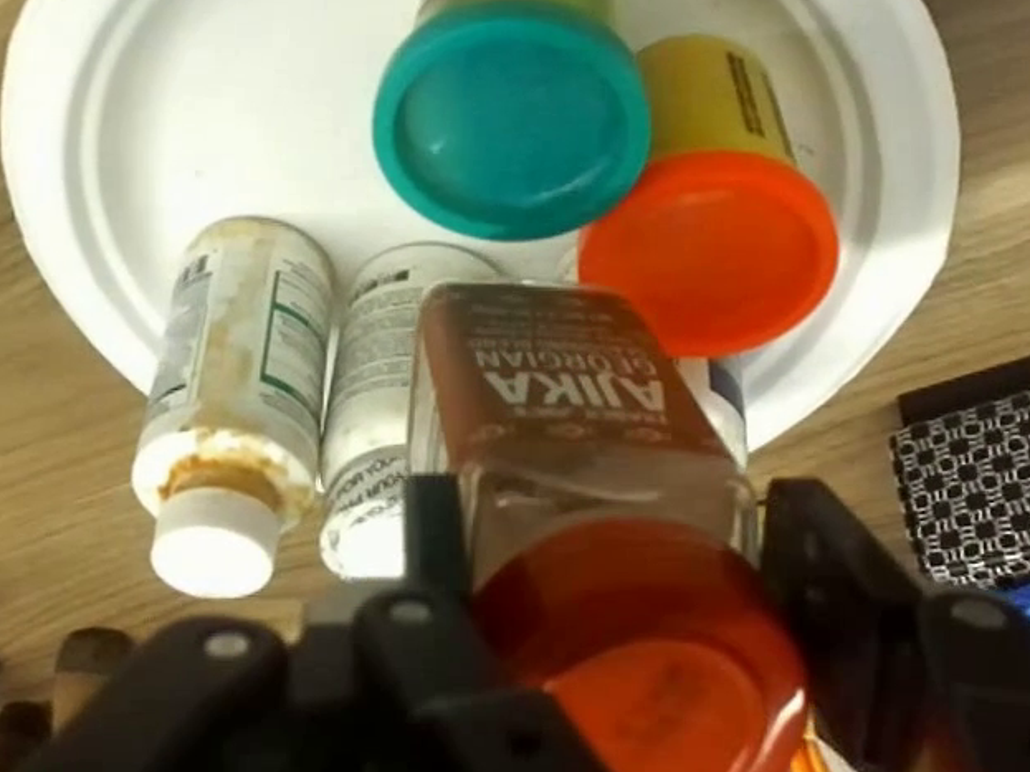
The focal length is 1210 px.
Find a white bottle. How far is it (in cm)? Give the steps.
Pixel: (228, 447)
Edges: (149, 401), (319, 415)
Size in the image = sqrt((319 - 149)^2 + (415 - 401)^2) = 171 px
Real size ≈ 3.9 cm
Depth = focal length * real size / size in the image = 1210 * 3.9 / 171 = 27.6 cm
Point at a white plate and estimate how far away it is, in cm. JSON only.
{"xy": [220, 4], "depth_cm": 26.5}
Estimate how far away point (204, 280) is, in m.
0.30
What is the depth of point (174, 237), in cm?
31.7
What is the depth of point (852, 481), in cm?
37.7
